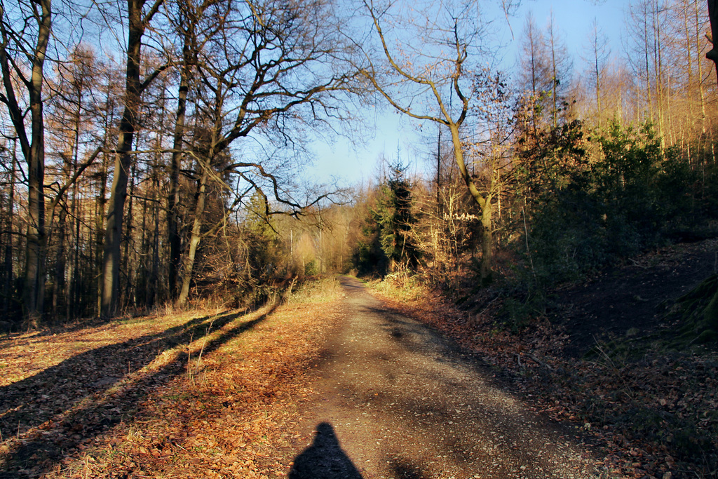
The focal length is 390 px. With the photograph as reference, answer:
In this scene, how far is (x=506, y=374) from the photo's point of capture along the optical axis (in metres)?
6.72

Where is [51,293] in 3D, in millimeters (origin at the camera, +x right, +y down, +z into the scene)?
(-15660, 2750, 19812)

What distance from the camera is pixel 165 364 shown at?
6652 millimetres

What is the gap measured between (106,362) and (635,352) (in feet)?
26.9

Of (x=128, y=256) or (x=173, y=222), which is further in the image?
(x=128, y=256)

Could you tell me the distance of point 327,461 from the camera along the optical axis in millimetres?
4066

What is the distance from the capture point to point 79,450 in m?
3.76

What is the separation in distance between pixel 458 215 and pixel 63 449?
1588 cm

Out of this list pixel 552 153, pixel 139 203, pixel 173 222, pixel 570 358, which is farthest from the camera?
pixel 139 203

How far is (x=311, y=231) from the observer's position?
15.2m

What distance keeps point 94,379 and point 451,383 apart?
17.6ft

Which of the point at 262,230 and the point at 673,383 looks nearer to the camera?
the point at 673,383

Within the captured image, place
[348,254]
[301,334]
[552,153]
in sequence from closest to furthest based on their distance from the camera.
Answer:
1. [301,334]
2. [552,153]
3. [348,254]

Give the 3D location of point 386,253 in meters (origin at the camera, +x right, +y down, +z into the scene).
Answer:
(1.99, 1.01, 27.92)

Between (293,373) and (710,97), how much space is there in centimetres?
2280

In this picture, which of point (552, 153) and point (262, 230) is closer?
point (552, 153)

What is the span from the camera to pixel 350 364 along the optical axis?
7484mm

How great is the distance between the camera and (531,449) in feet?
13.7

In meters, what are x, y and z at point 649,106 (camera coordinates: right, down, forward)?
(17.02, -7.80, 22.78)

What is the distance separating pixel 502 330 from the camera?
9414 mm

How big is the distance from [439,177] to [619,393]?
2212 centimetres

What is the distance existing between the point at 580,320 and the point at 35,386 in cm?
914

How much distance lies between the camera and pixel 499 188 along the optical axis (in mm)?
14516
